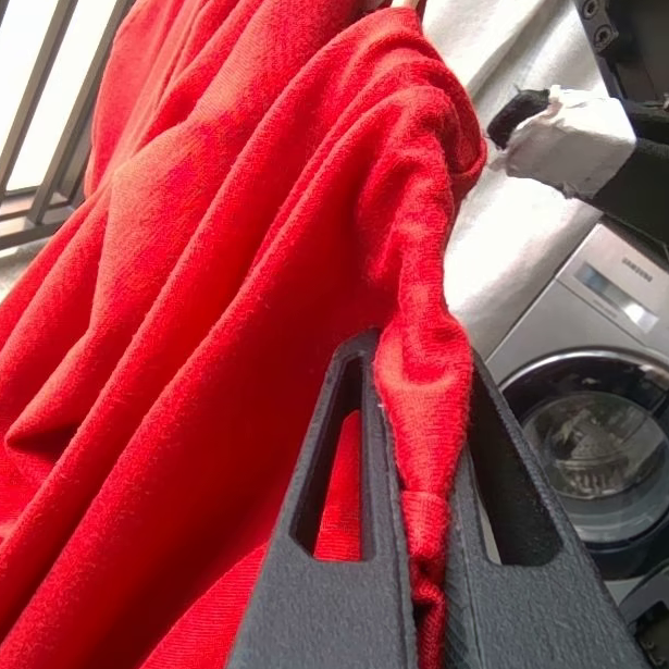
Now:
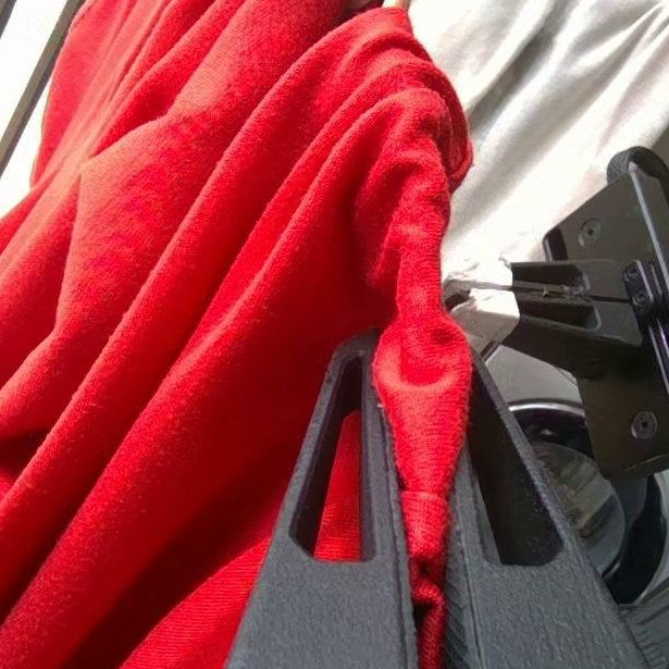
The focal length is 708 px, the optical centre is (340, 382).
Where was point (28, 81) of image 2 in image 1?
[44, 37]
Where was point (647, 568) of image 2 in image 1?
out of view
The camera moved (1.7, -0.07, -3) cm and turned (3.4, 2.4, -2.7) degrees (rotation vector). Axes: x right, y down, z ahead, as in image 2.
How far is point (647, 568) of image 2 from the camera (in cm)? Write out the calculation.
Match in image 1: out of view, so can't triangulate
Estimated depth: about 138.4 cm
